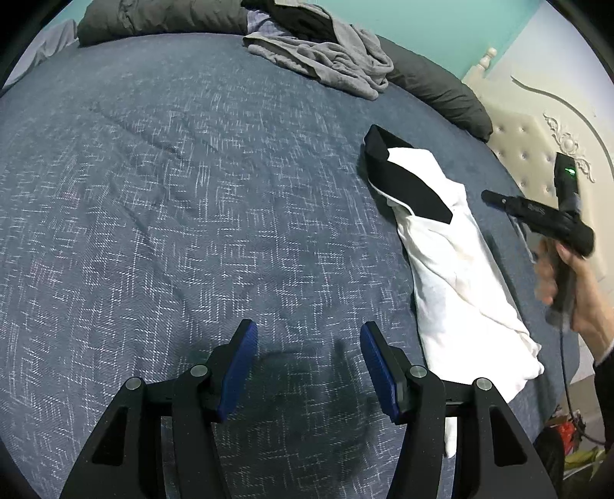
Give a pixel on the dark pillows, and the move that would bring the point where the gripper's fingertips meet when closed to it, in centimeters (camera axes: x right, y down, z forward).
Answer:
[434, 92], offset (54.2, -74.7, 58.9)

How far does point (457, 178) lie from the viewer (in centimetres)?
45.5

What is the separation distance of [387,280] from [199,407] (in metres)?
0.189

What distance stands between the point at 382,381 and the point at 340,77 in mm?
573

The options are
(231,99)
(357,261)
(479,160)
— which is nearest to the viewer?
(357,261)

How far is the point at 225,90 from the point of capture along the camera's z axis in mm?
267

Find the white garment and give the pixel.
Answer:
(457, 265)

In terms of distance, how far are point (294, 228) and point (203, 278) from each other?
0.086 metres

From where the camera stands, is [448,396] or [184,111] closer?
[448,396]

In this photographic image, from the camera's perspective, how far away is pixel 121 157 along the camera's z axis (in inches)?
5.91

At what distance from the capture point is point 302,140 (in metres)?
0.263

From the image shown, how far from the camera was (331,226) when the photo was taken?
0.214 meters

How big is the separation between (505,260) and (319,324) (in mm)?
479

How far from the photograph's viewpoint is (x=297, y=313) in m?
0.166

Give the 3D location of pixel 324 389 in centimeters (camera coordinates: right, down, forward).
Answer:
(1.0, 9.0, 14.1)

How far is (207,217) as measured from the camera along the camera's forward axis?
169 mm

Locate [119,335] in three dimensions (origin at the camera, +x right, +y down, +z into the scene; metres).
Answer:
(-0.118, 0.049, 0.105)

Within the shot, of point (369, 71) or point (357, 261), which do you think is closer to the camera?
point (357, 261)

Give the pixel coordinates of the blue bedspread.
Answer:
(192,211)

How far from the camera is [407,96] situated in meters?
0.699
